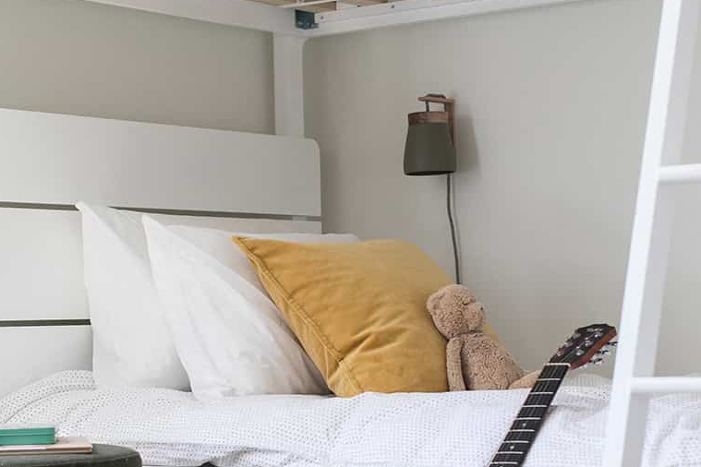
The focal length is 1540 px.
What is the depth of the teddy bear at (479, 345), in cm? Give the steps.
Edges: (441, 288), (527, 388)
Physical size ≈ 24.4 cm
Size in pixels = √((527 - 441)² + (388 - 288)²) = 132 px
Depth = focal length · physical size / size in pixels = 1540 · 24.4 / 132 = 284.7 cm
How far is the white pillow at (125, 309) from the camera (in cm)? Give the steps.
Edges: (125, 211), (141, 389)
Physical size ≈ 36.0 cm
Size in pixels = √((141 - 125)² + (389 - 211)²) = 179 px
Depth = focal length · physical size / size in pixels = 1540 · 36.0 / 179 = 309.7 cm
